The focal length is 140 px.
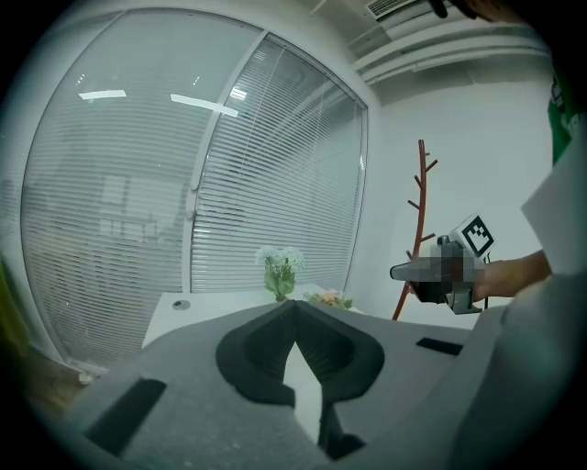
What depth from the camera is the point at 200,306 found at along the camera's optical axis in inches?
16.96

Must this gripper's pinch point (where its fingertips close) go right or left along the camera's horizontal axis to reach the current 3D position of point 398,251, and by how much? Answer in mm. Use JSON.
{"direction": "right", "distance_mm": 710}

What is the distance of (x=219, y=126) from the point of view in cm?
47.0

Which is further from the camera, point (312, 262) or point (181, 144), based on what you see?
point (312, 262)

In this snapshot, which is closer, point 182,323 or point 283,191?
point 182,323

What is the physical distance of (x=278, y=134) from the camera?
626mm

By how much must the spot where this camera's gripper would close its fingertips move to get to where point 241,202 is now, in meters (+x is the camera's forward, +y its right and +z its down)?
(0.478, -0.240, -0.193)

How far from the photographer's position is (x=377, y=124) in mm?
946

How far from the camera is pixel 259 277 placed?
675 mm

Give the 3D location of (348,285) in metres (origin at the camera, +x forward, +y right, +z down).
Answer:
(1.072, 0.460, 0.429)

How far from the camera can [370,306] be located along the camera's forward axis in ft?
2.977

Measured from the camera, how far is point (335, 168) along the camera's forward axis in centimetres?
87.7

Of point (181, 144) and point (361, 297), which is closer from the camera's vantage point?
point (181, 144)

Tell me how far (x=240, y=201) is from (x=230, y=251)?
23.0 cm

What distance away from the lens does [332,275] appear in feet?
3.278

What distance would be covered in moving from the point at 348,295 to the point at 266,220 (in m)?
0.917

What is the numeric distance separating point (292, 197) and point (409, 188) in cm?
83.6

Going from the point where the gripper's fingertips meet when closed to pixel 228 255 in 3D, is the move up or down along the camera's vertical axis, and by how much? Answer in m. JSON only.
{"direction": "down", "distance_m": 0.045}

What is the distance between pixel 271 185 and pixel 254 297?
536 mm

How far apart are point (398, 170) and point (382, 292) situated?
2.992ft

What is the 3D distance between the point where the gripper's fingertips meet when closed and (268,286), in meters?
0.312

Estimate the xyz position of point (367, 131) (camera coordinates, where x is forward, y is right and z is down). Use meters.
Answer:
(1.011, 0.672, -0.934)

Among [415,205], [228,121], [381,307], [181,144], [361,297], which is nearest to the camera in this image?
[181,144]

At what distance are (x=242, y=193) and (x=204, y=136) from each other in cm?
29.2

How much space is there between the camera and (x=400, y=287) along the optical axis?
2.523 feet

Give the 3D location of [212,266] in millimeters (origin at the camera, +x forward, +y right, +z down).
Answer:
(549, -357, 145)

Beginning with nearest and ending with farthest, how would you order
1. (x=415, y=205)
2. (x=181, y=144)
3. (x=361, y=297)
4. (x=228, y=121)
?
(x=181, y=144), (x=228, y=121), (x=415, y=205), (x=361, y=297)
